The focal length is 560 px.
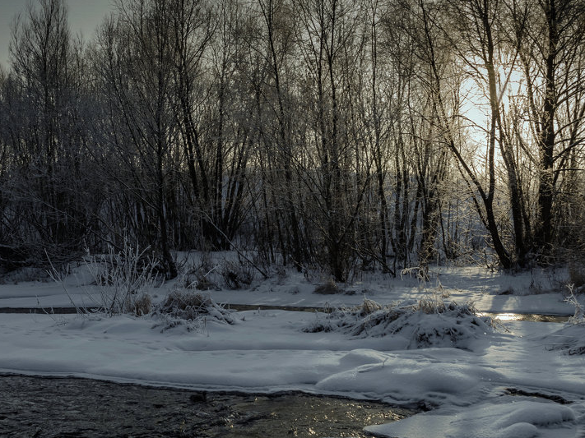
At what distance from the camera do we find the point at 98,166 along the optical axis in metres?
14.3

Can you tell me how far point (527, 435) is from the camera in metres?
3.54

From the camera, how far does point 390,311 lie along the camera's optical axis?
6851mm

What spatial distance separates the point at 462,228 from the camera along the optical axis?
1772 centimetres

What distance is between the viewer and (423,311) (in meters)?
6.68

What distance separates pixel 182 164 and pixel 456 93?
7312mm

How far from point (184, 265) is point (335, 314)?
737 cm

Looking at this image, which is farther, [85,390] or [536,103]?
[536,103]

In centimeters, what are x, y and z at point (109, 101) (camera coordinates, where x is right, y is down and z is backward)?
(-454, -290, -1374)

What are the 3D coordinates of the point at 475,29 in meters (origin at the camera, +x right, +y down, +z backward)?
(4.35, -4.52, -13.64)

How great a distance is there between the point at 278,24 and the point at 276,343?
1117 centimetres

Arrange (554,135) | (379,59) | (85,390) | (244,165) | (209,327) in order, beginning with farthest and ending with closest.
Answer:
(244,165), (379,59), (554,135), (209,327), (85,390)

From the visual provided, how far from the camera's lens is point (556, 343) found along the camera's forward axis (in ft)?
20.1

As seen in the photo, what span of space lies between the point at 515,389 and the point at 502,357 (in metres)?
1.04

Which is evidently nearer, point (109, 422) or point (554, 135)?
point (109, 422)

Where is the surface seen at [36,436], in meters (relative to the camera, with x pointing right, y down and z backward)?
(-1.70, 1.45, -3.65)

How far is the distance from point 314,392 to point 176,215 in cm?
1280

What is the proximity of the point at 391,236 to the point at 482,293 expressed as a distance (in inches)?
189

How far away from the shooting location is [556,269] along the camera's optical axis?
12763 millimetres

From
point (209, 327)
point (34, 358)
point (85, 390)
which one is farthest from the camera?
point (209, 327)

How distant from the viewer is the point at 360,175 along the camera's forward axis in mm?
13806

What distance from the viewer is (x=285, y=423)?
3944 millimetres

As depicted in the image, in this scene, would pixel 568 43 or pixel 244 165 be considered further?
pixel 244 165
